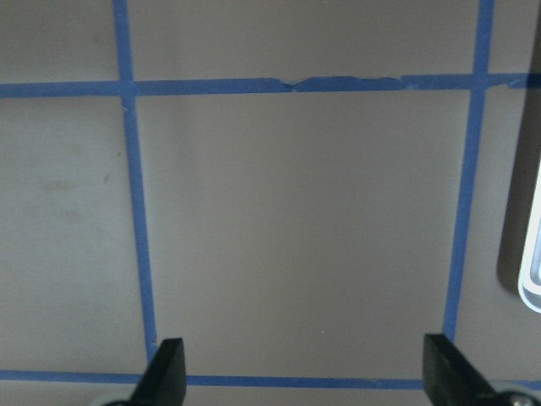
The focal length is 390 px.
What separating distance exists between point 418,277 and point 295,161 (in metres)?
0.128

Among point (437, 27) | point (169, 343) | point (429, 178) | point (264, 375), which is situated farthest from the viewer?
point (264, 375)

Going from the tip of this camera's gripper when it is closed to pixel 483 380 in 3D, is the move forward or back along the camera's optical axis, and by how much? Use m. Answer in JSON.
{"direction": "back", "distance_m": 0.049}

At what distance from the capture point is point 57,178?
28.5 centimetres

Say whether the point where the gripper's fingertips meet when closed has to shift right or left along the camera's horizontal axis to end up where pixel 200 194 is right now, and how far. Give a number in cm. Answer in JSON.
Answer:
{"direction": "left", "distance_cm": 6.3}

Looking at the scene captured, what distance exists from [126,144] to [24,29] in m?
0.097

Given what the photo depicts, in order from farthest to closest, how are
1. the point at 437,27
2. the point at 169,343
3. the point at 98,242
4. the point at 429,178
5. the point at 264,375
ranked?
1. the point at 264,375
2. the point at 98,242
3. the point at 429,178
4. the point at 437,27
5. the point at 169,343

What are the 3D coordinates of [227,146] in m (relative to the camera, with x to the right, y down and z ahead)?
(-0.031, -0.039, 0.273)

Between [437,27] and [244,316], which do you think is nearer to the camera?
[437,27]

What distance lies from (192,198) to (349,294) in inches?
5.50

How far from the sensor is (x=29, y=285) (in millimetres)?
311

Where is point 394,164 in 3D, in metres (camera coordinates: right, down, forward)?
(0.084, -0.027, 0.272)

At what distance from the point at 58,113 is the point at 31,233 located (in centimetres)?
9.5

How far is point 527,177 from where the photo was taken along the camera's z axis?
10.67 inches

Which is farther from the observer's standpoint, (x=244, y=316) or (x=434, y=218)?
(x=244, y=316)

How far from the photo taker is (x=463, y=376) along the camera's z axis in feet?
0.376

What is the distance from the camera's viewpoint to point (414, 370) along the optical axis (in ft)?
1.049

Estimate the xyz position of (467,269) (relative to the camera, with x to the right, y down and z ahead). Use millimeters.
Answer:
(146, 50, 294)

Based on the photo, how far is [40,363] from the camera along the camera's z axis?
332mm

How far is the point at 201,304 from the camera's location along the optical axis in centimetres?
30.9

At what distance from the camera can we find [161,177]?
281mm

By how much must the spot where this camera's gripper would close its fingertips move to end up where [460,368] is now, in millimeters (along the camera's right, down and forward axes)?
(45, -8, -42)

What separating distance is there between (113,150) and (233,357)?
0.188 metres

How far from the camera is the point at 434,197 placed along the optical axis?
27.7 centimetres

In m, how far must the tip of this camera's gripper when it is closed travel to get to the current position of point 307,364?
0.179

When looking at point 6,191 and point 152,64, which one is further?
point 6,191
